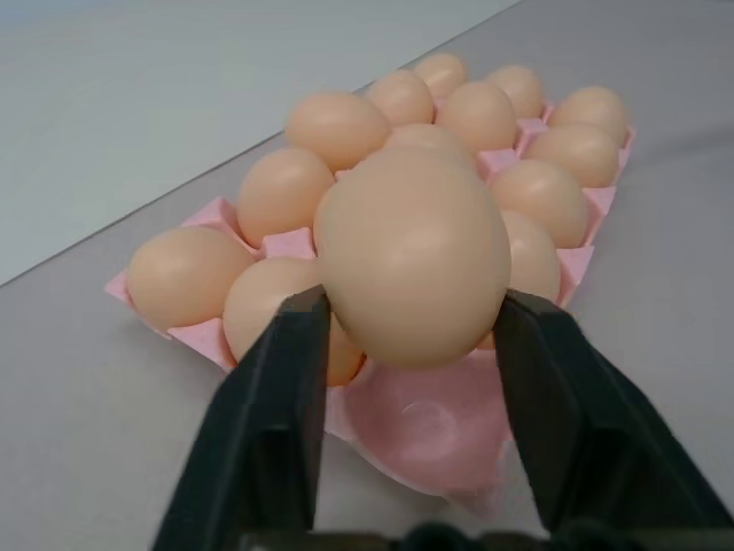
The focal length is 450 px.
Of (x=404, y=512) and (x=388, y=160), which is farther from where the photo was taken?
(x=404, y=512)

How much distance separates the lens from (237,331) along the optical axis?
124 millimetres

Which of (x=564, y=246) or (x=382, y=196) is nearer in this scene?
(x=382, y=196)

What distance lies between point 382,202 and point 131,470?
0.111 metres

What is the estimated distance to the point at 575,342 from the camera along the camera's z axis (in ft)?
0.258

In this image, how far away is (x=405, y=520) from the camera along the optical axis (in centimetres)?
12.4

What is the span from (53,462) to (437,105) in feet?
0.701

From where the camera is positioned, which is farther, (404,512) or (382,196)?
(404,512)

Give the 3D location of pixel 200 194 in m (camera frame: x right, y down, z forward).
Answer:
(-0.087, -0.043, 0.237)

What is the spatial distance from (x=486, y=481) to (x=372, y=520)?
34 millimetres

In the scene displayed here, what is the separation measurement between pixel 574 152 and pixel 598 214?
0.029 metres

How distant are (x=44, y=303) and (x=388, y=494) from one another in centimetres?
15.6

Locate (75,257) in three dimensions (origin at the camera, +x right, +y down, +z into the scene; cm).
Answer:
(-13.1, -0.9, 20.2)

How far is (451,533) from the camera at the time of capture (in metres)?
0.054

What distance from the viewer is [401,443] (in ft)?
0.413

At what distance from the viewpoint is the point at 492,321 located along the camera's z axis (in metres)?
0.097

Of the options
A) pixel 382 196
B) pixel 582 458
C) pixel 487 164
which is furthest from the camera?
pixel 487 164

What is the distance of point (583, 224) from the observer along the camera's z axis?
0.529 feet

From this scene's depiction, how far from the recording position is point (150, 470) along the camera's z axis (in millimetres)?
132

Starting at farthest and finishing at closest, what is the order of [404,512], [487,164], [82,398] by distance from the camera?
1. [487,164]
2. [82,398]
3. [404,512]

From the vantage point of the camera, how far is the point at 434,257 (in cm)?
8.7

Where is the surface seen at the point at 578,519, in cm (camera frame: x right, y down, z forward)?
(3.4, 3.9, 7.2)

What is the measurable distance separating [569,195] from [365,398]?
0.331ft
